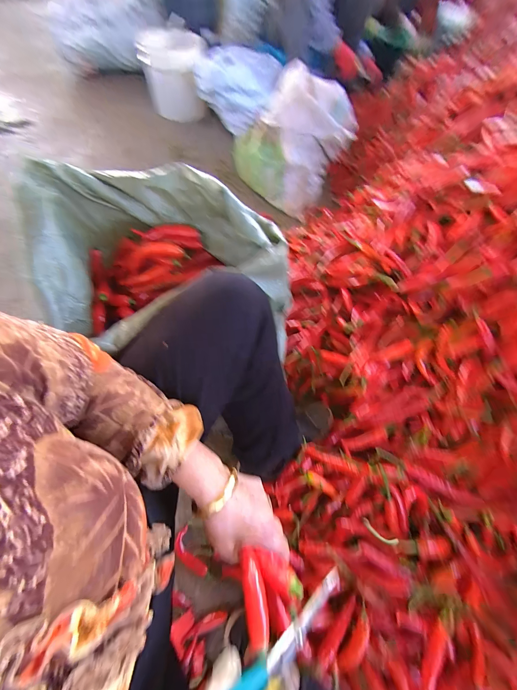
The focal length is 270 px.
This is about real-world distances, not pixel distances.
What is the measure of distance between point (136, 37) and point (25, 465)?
1682mm

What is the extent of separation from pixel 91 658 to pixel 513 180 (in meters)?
0.910

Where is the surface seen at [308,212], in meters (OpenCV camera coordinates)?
(0.189, -0.498, 1.009)

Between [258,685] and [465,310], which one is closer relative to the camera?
[258,685]

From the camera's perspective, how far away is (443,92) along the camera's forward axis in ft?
3.485

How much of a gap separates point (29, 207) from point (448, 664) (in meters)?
0.906

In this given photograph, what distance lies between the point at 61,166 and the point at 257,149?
2.408 ft

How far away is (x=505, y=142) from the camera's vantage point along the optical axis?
610 millimetres

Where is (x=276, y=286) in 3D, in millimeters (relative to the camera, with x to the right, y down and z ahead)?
(30, -96, 443)

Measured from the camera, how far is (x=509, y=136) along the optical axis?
0.604 meters

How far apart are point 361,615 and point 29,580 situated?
499 mm

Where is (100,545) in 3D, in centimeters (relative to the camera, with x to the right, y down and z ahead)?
(-10.2, 12.8, 17.3)

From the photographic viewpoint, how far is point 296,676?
379 millimetres

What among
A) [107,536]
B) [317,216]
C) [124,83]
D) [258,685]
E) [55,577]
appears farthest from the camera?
[124,83]

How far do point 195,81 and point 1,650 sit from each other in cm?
159.4

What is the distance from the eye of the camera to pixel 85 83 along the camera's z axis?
1.568m

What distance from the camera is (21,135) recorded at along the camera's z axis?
1.204m

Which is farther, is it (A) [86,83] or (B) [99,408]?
(A) [86,83]

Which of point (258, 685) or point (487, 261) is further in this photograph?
point (487, 261)

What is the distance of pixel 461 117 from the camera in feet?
2.635

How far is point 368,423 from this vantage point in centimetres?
55.5

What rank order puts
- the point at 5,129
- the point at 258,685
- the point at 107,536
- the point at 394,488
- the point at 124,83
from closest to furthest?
the point at 107,536
the point at 258,685
the point at 394,488
the point at 5,129
the point at 124,83

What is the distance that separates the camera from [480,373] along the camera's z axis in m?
0.518
